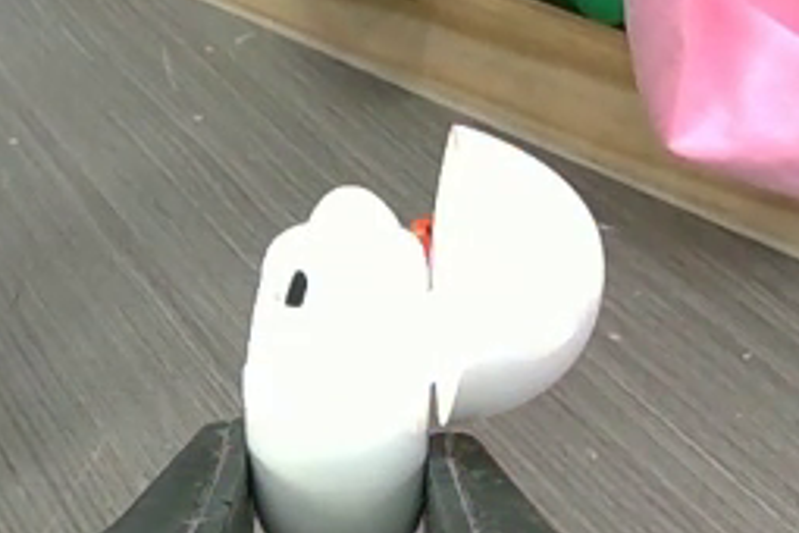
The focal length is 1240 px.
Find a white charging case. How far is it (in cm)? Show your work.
Position in the image: (339, 362)
Endpoints: (252, 484), (549, 170)
Apparent size = sqrt((549 - 252)^2 + (484 - 170)^2) = 432 px
True size: about 4.9 cm
Distance from the camera = focal length * true size / apparent size = 1240 * 4.9 / 432 = 14.1 cm
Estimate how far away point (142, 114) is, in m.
0.496
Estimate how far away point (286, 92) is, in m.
0.510
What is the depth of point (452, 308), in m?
0.131
